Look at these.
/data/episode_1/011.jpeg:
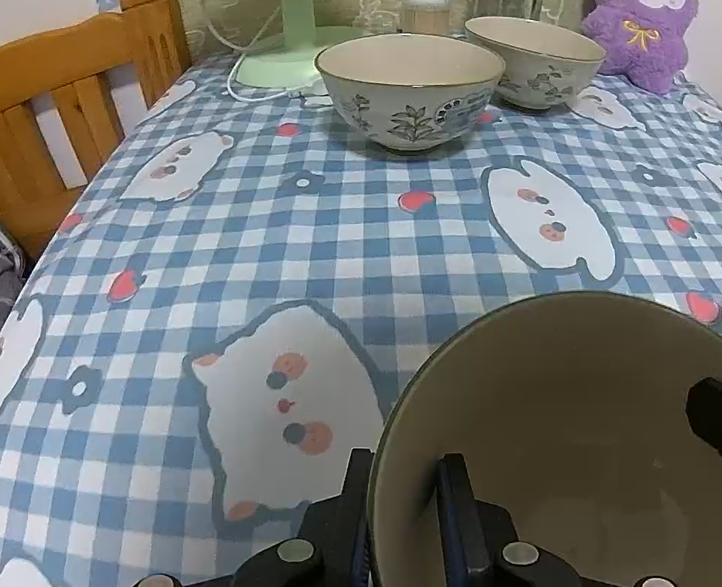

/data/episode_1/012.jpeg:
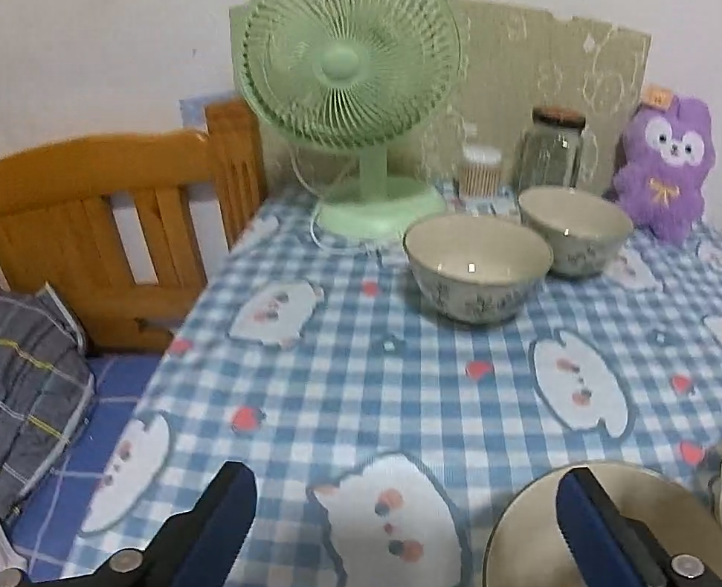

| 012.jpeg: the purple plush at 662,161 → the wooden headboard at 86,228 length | 0.933 m |
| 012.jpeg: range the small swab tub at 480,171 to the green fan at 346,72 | 0.258 m |
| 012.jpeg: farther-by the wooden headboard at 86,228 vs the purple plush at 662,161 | 0.233 m |
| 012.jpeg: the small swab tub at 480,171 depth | 0.572 m |
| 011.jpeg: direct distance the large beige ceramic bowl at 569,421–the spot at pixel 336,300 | 0.128 m |
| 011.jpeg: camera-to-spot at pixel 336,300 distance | 0.224 m |
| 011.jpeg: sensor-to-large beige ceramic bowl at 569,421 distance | 0.129 m |
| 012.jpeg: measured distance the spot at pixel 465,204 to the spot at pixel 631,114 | 0.300 m |
